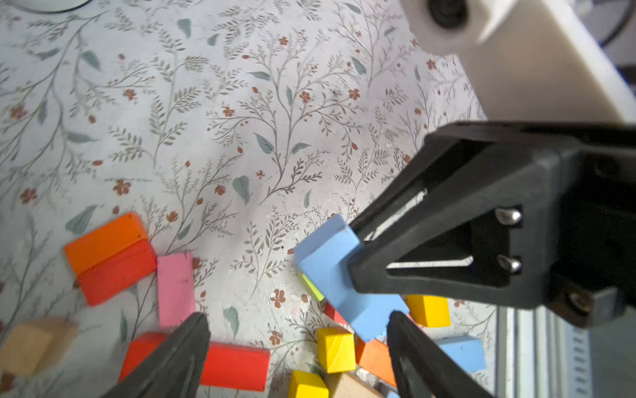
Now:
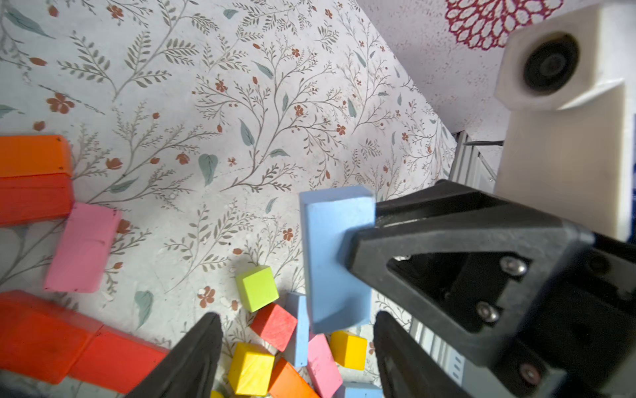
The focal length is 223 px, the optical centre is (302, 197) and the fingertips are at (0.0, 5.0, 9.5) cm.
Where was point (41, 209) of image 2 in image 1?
[139, 270]
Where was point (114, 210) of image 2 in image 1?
[185, 252]
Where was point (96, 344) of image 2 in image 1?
[208, 357]
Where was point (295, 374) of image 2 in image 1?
[380, 345]
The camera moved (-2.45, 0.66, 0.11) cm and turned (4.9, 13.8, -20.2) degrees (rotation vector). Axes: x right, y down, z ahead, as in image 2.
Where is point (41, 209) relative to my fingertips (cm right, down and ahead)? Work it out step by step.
Match in image 1: (139, 270)
Lens distortion: small, but non-square pixels can throw off triangulation
Depth by eye: about 15.7 cm
Right of the camera = (x - centre x) * depth / focal length = (41 - 302) * 15.7 / 223 = -18.4 cm
Down from the camera = (y - centre y) * depth / focal length = (209 - 197) * 15.7 / 223 = 0.8 cm
From the fingertips = (right, down, depth) - fingertips = (-18.4, 0.8, 15.7) - (0.0, 5.0, 9.5) = (-18.4, -4.2, 6.2) cm
Is that point where the fingertips would close? no
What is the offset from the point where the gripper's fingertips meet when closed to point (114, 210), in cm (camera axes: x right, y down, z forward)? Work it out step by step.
Match in image 1: (185, 252)
Lens distortion: small
With the camera's turn undone = (185, 252) rotated by (-4.9, -13.8, 20.2) degrees = (83, 221)
Shift in x = 83 - 114 = -31 px
Pixels from centre = 83 - 302 = -219 px
Depth = (focal length * move right - pixels from centre * move ahead) / shift = (223 * (-2.45) - (-219) * 0.11) / (-31) = (-546.35 - (-24.09)) / (-31) = -522.26 / (-31) = 16.8 cm
Right of the camera = (x - centre x) * depth / focal length = (114 - 302) * 16.8 / 223 = -14.2 cm
Down from the camera = (y - centre y) * depth / focal length = (210 - 197) * 16.8 / 223 = 1.0 cm
From the fingertips = (right, down, depth) - fingertips = (-14.2, 1.0, 16.8) - (0.0, 5.0, 9.5) = (-14.2, -4.0, 7.3) cm
Is that point where the fingertips would close? no
